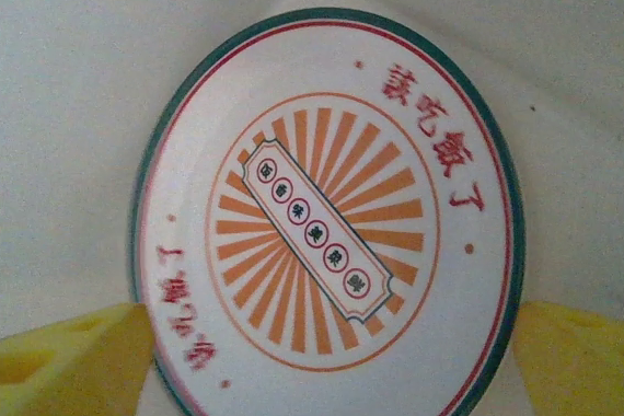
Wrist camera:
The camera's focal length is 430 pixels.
Question: How far back from the lens is the plate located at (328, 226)?
A. 26 cm
B. 17 cm
Answer: B. 17 cm

